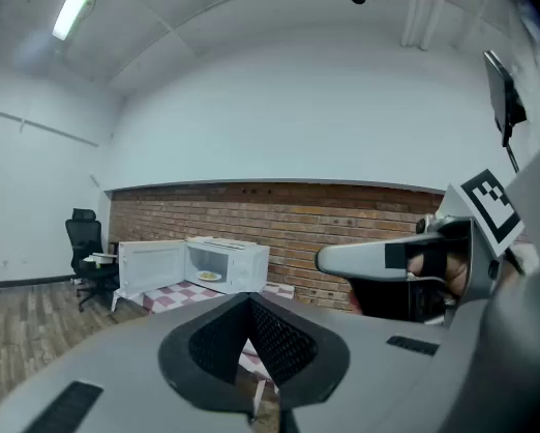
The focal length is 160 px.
camera to pixel (257, 239) distance pls
In inches, please. 42.7 inches
how far is pixel (334, 97) from pixel (348, 149) in real life
In inches, please. 15.7 inches
How far is pixel (216, 143) away from pixel (146, 233)? In inches, please. 49.8 inches
